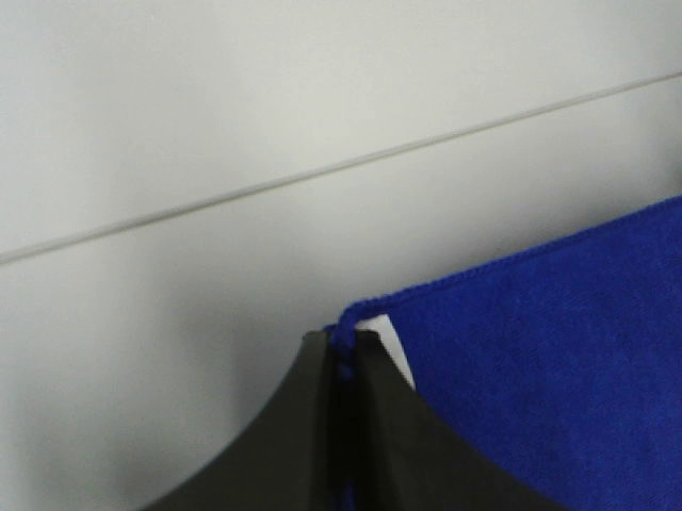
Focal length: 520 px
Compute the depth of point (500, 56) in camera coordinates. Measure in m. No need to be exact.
0.30

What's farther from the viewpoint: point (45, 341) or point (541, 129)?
point (541, 129)

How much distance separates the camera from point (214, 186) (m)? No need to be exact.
0.23

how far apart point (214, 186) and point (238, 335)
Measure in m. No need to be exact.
0.07

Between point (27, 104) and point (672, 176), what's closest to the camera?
point (27, 104)

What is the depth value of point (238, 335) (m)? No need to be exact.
0.21

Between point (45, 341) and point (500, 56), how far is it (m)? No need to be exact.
0.26

